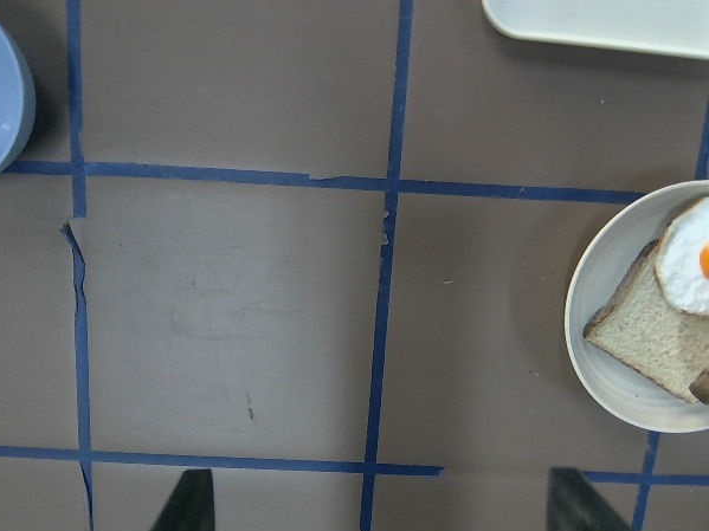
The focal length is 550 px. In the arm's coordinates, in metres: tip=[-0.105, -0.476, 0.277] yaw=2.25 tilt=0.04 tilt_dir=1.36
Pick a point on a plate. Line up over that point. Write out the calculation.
Plate: pixel (623, 390)
Going straight down, the gripper lands at: (342, 307)
Error right in the image: about 0.230 m
Error up in the image: about -0.075 m
Image right, in the arm's axes = (cos(yaw), sin(yaw)) = (cos(2.25), sin(2.25)) = (-0.628, 0.778)
Image up, in the arm's axes = (-sin(yaw), cos(yaw)) = (-0.778, -0.628)
Move = error right * image right + error up * image up = 0.230 * (-0.628, 0.778) + (-0.075) * (-0.778, -0.628) = (-0.086, 0.226) m
Target = tip + move = (-0.105, -0.476) + (-0.086, 0.226) = (-0.191, -0.250) m
Distance to move = sqrt((-0.086)^2 + 0.226^2) = 0.242 m
Already lined up (within 0.02 m)? 0.242 >= 0.02, so no
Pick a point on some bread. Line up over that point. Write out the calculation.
Bread: pixel (659, 342)
Going straight down, the gripper lands at: (342, 307)
Error right in the image: about 0.249 m
Error up in the image: about -0.030 m
Image right, in the arm's axes = (cos(yaw), sin(yaw)) = (cos(2.25), sin(2.25)) = (-0.628, 0.778)
Image up, in the arm's axes = (-sin(yaw), cos(yaw)) = (-0.778, -0.628)
Move = error right * image right + error up * image up = 0.249 * (-0.628, 0.778) + (-0.030) * (-0.778, -0.628) = (-0.133, 0.213) m
Target = tip + move = (-0.105, -0.476) + (-0.133, 0.213) = (-0.238, -0.263) m
Distance to move = sqrt((-0.133)^2 + 0.213^2) = 0.251 m
Already lined up (within 0.02 m)? 0.251 >= 0.02, so no
